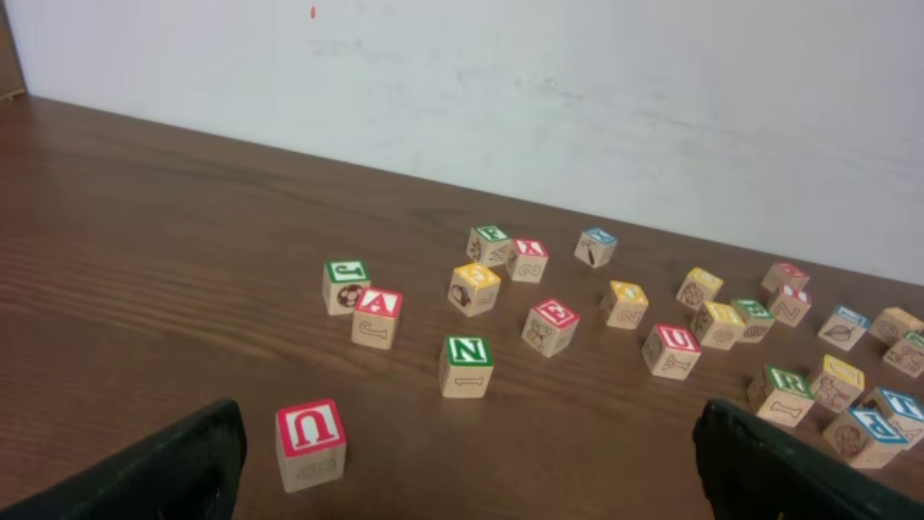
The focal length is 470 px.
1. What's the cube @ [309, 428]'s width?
Approximately 3.4cm.
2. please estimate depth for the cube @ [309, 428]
23.9cm from the camera.
